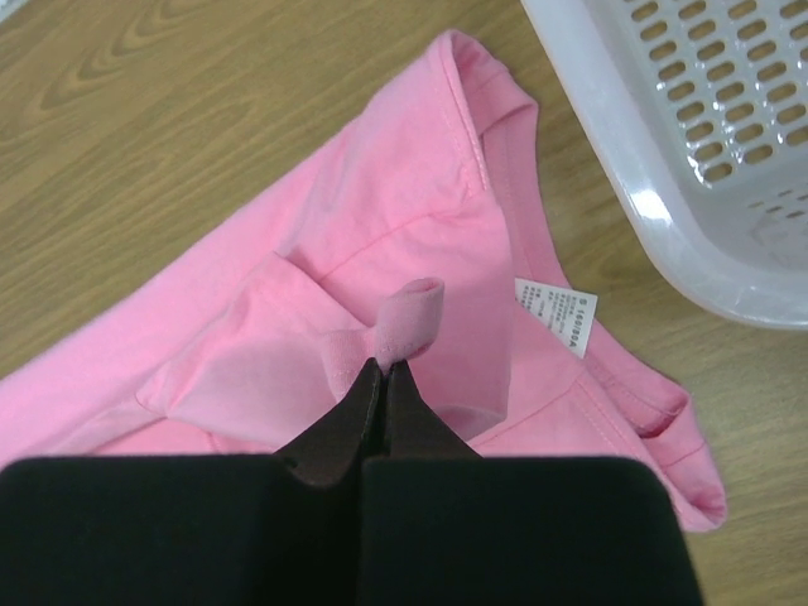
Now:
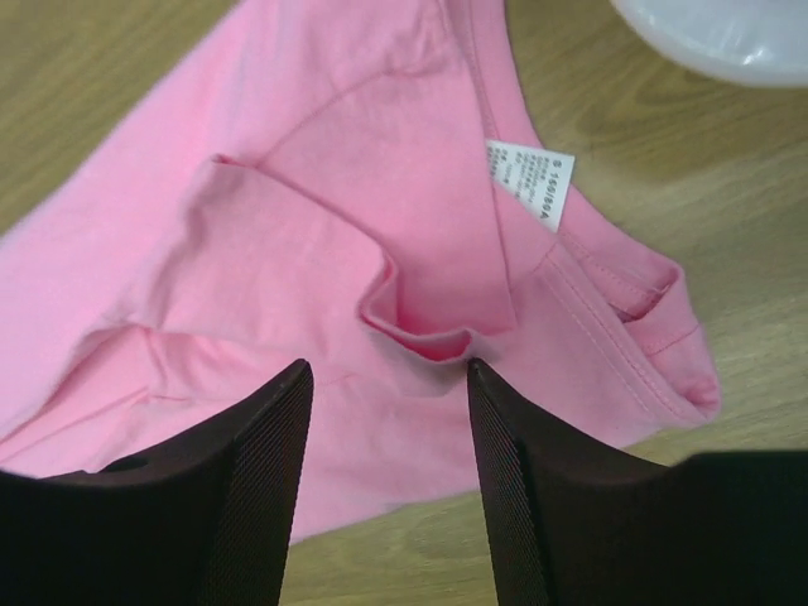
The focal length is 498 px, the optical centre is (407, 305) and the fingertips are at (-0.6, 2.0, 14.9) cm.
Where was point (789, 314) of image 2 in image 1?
[780, 432]
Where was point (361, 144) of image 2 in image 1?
[407, 273]
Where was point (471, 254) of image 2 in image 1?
[508, 371]
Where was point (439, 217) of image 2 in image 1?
[478, 339]
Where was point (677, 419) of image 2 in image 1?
[686, 524]
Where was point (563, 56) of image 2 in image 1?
[586, 213]
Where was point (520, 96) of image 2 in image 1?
[551, 245]
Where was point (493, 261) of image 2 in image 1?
[527, 380]
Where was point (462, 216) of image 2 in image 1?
[501, 341]
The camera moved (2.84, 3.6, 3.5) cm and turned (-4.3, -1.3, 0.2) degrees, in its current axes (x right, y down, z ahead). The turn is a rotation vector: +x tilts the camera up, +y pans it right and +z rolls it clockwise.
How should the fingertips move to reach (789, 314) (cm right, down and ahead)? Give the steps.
Match in image 1: (780, 432)
Lens distortion: small
Corrected for the turn = (780, 432) rotated by (4.3, 1.3, -0.2) degrees = (792, 393)
Shift in y = 393 - 314 = 79 px
Pixels from centre = 393 - 305 = 88 px
Depth = (focal length * move down - pixels from centre * move ahead) / shift = (498 * 3.6 - 88 * 3.5) / 79 = (1792.8 - 308) / 79 = 1484.8 / 79 = 18.8 cm
Right of the camera ≈ 14.7 cm
Down from the camera ≈ 0.4 cm
Offset = (right, down, depth) - fingertips = (14.7, 0.4, 18.8) - (-0.6, 2.0, 14.9) = (15.3, -1.6, 3.9) cm
Between the fingers? no
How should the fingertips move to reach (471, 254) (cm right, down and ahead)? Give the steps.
Match in image 1: (508, 371)
Lens distortion: small
Corrected for the turn = (508, 371) rotated by (4.3, 1.3, -0.2) degrees = (519, 333)
Shift in y = 333 - 254 = 79 px
Pixels from centre = 333 - 305 = 28 px
Depth = (focal length * move down - pixels from centre * move ahead) / shift = (498 * 3.6 - 28 * 3.5) / 79 = (1792.8 - 98) / 79 = 1694.8 / 79 = 21.5 cm
Right of the camera = (x - centre x) * depth / focal length = (471 - 407) * 21.5 / 498 = 2.8 cm
Down from the camera = (y - centre y) * depth / focal length = (254 - 305) * 21.5 / 498 = -2.2 cm
Offset = (right, down, depth) - fingertips = (2.8, -2.2, 21.5) - (-0.6, 2.0, 14.9) = (3.4, -4.2, 6.6) cm
Between the fingers? no
